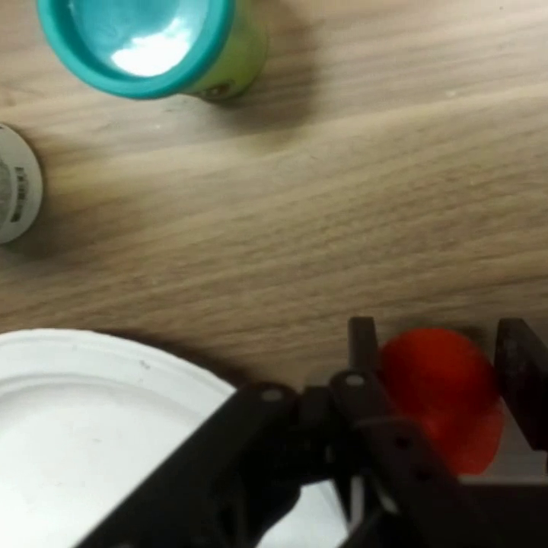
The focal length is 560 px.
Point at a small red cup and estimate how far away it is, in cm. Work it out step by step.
Location: (442, 380)
Edge pixels: (398, 334), (498, 447)
Size in the image = √((498 − 398)² + (447 − 334)²) = 151 px
Physical size ≈ 4.3 cm
Distance = focal length × physical size / size in the image = 560 × 4.3 / 151 = 15.9 cm
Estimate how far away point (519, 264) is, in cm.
18.4
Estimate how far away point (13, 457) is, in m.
0.22
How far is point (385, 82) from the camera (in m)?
0.18
